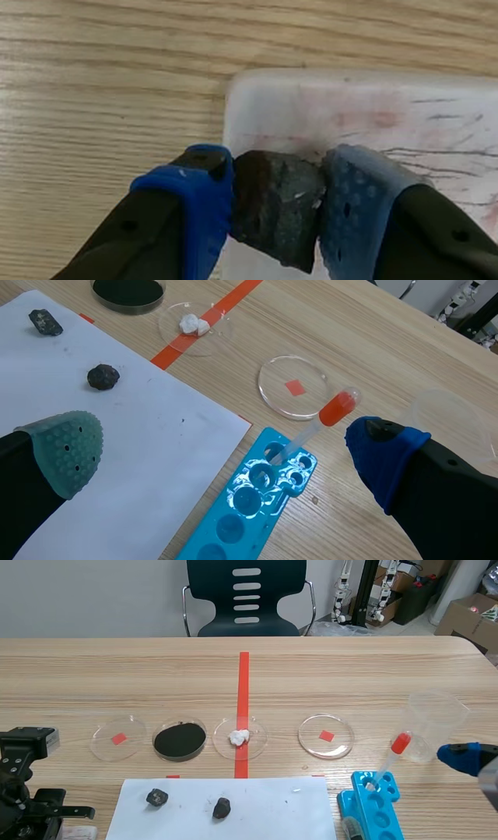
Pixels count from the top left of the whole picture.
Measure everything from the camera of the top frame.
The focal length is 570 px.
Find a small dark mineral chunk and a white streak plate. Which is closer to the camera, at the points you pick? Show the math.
Small dark mineral chunk: pixel (273, 210), depth ≈ 13.9 cm
White streak plate: pixel (439, 130), depth ≈ 11.5 cm
Compare the depths: 11.5 < 13.9
Answer: white streak plate
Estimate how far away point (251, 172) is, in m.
0.137
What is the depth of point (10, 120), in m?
0.136
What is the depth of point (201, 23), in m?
0.120
